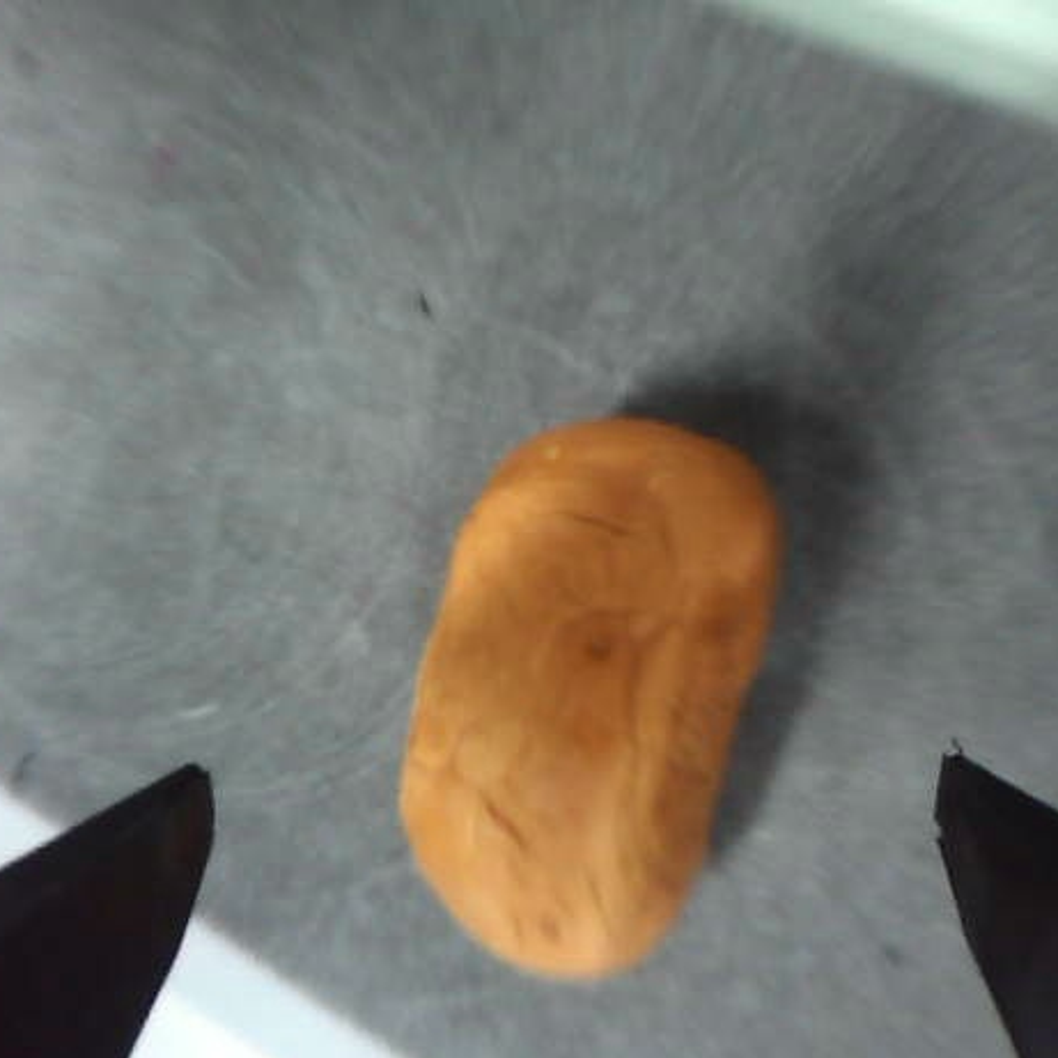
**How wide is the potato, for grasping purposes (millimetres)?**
Around 49 mm.

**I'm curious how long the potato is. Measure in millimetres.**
Around 87 mm.

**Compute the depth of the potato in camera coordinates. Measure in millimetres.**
Around 145 mm.

